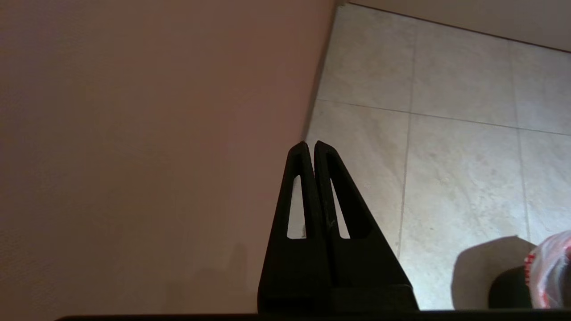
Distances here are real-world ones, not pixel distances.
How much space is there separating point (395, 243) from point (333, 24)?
2.700 feet

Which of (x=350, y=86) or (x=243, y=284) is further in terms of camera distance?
(x=350, y=86)

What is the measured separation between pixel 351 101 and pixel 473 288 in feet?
1.99

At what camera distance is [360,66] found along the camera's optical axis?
3.288 feet

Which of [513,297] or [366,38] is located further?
[366,38]

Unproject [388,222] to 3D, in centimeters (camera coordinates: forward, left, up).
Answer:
(76.2, -27.8, -15.8)

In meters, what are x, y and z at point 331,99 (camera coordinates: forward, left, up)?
(0.954, -0.158, 0.209)

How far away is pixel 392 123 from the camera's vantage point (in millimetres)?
890

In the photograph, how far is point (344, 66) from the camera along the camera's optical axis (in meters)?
1.01

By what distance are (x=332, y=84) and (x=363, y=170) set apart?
1.077ft

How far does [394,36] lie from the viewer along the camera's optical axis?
3.439 ft

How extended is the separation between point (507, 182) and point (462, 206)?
14.5 cm

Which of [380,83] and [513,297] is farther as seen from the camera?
[380,83]

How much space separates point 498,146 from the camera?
81.5cm

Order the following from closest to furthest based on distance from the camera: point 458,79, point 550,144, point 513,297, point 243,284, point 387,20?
1. point 243,284
2. point 513,297
3. point 550,144
4. point 458,79
5. point 387,20

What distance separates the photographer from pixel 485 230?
72.5 cm

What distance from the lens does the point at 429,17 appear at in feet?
3.46

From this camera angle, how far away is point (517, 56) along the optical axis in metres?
0.95

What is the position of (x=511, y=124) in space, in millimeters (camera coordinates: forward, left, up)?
(841, -672, 111)

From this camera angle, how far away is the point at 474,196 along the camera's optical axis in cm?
76.4

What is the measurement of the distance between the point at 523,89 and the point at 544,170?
279 millimetres

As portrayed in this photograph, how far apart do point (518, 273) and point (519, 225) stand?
0.17m

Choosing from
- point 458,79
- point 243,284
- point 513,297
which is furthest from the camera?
point 458,79
